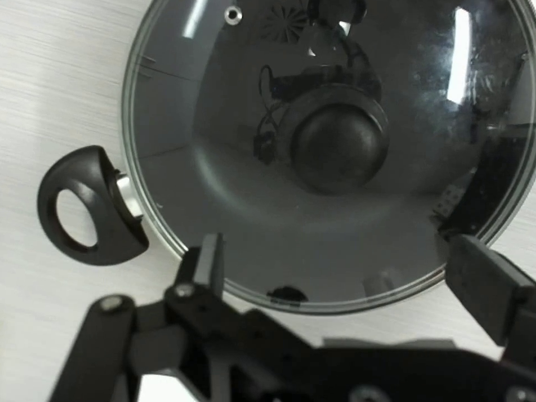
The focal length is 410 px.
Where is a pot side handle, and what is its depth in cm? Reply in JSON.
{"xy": [84, 173], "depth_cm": 27.3}
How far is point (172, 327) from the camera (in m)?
0.112
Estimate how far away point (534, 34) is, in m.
0.219
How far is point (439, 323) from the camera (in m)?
0.400
